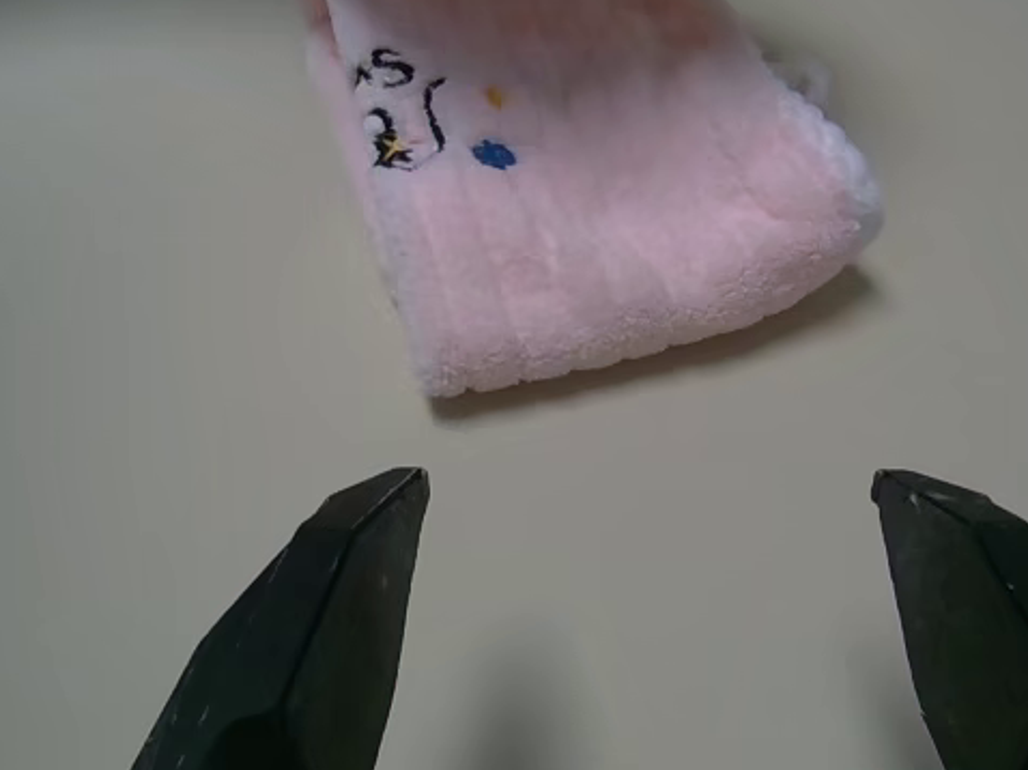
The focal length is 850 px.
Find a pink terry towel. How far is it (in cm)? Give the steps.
Location: (596, 186)
Edges: (354, 174), (749, 39)
Apparent size = sqrt((749 - 354)**2 + (174 - 39)**2) = 417 px
Actual size ~ 12.0 cm
Depth = focal length * actual size / apparent size = 850 * 12.0 / 417 = 24.5 cm
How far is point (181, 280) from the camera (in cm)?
21.5
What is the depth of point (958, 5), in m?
0.34
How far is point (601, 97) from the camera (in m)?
0.24
